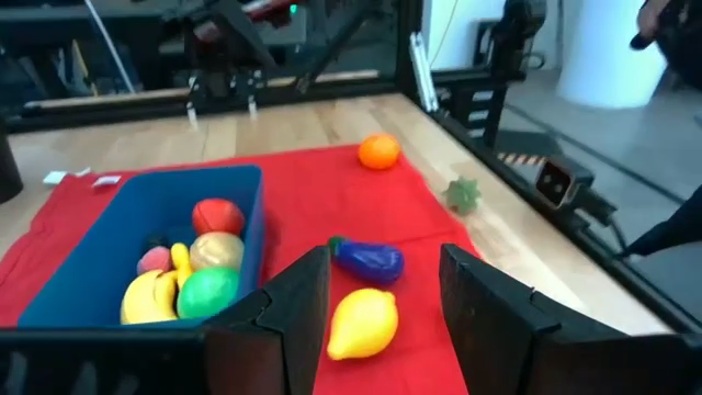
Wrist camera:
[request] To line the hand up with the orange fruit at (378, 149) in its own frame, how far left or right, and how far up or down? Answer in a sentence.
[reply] In the gripper frame, pointing the fingers straight at the orange fruit at (378, 149) calls for a shift of 20 millimeters to the right and 38 millimeters down.
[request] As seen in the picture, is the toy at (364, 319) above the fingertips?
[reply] No.
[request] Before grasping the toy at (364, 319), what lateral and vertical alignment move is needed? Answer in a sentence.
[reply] To point right at the toy at (364, 319), I need to shift 4 millimeters to the left and 99 millimeters down.
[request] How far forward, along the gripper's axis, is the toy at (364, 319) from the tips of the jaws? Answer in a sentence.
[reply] Along the gripper's pointing direction, the toy at (364, 319) lies ahead of the fingertips by 98 millimeters.
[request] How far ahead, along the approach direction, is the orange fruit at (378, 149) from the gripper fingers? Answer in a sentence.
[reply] For the fingertips to be even with the orange fruit at (378, 149), the arm must advance 357 millimeters.
